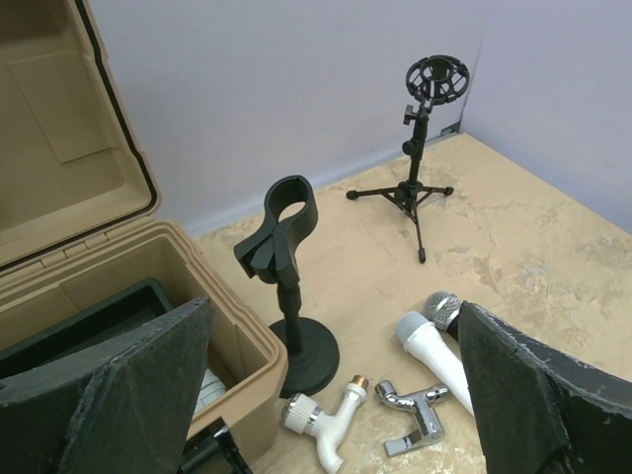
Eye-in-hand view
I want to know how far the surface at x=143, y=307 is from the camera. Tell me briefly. 49.2 centimeters.
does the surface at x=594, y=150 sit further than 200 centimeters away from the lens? no
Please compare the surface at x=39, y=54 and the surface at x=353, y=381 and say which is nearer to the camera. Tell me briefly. Should be the surface at x=39, y=54.
